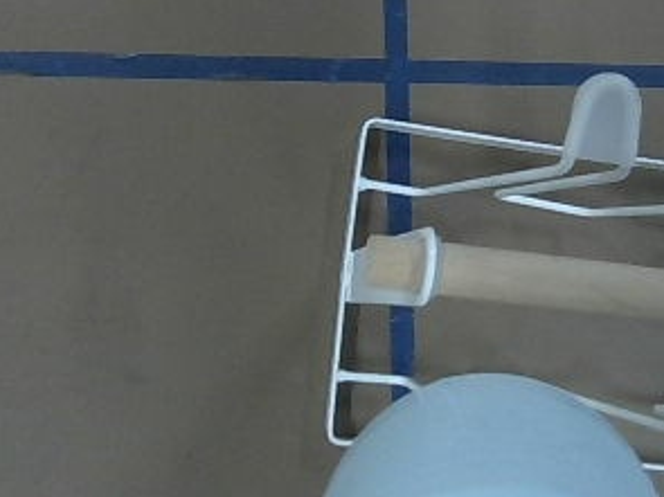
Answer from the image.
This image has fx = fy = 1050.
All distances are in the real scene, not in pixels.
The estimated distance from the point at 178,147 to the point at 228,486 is 14cm.
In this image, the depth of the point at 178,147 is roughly 43cm.
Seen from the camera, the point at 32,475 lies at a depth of 42cm.
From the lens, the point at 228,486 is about 42cm away.
